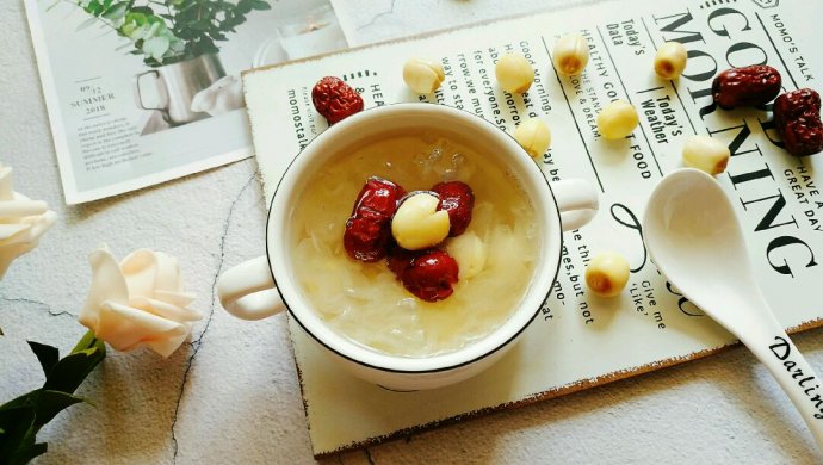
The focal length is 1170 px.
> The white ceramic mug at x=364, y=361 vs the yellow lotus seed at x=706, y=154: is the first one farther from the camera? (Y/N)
N
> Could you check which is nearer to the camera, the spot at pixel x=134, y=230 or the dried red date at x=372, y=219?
The dried red date at x=372, y=219.
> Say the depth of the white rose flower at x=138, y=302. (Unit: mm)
It's about 470 mm away.
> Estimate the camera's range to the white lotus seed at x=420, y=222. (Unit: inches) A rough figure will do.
The depth is 17 in.
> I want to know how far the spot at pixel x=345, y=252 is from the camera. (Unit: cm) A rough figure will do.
I'd say 45 cm.
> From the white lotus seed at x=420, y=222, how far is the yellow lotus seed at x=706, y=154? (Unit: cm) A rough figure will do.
roughly 15 cm
